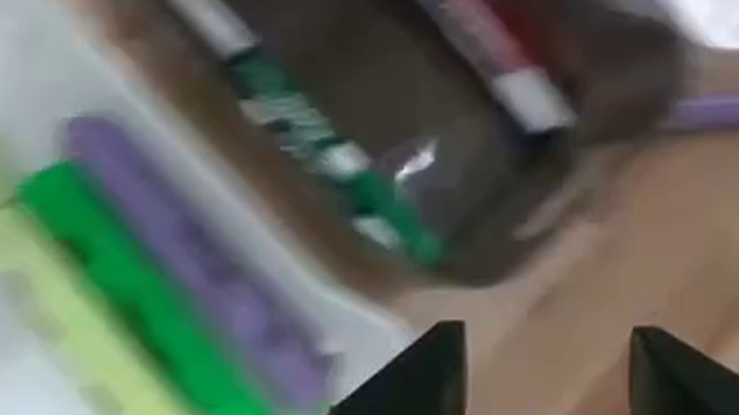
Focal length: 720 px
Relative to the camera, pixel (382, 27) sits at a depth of 30.5 cm.
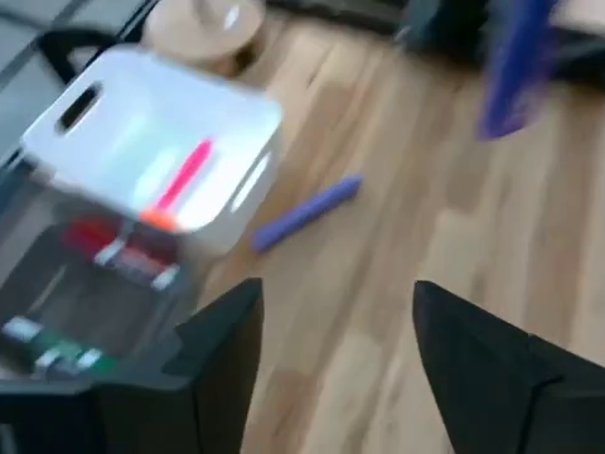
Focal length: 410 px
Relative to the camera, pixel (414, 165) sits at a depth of 41.5 cm.
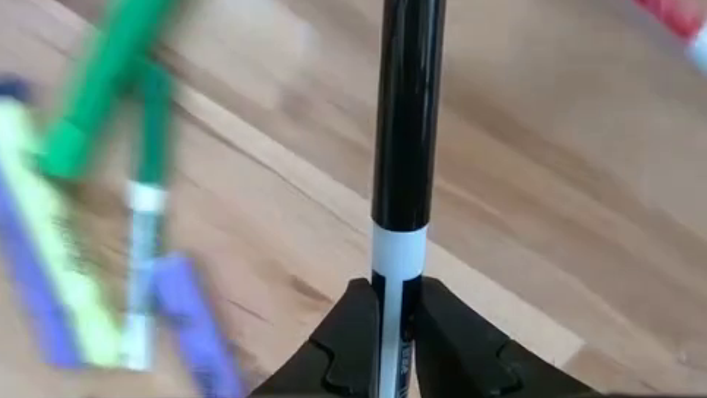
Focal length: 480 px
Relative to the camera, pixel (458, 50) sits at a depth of 16.5 cm.
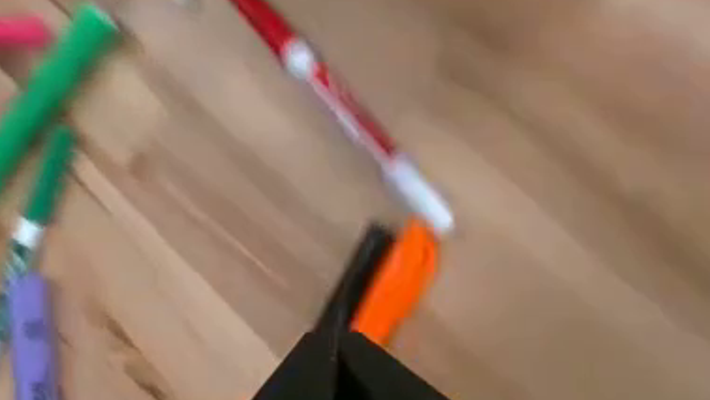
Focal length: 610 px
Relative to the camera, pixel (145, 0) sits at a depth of 27.4 cm.
